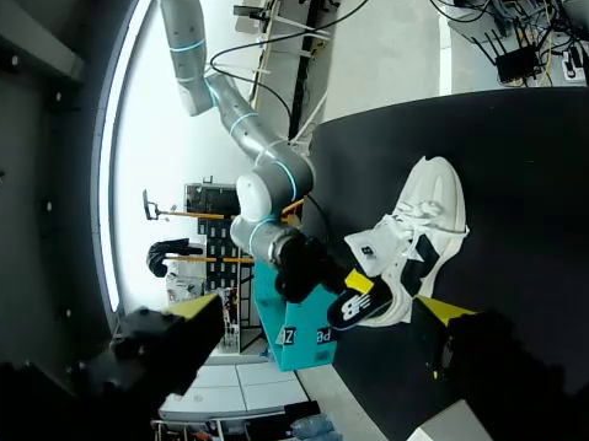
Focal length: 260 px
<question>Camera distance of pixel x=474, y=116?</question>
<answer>0.9 ft.</answer>
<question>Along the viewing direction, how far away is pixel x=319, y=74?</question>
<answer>Roughly 9.0 ft from the viewpoint.</answer>
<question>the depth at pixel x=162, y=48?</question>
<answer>Roughly 8.0 ft.</answer>
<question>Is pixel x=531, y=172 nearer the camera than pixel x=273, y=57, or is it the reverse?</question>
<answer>Pixel x=531, y=172 is the nearer one.</answer>
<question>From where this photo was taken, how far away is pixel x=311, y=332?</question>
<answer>It's about 2.0 ft away.</answer>
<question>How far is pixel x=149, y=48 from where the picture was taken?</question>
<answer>Pixel x=149, y=48 sits about 7.8 ft away.</answer>
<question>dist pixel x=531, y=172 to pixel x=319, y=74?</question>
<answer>Around 10.0 ft.</answer>
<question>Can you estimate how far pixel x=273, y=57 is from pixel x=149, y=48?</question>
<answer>Close to 5.6 ft.</answer>
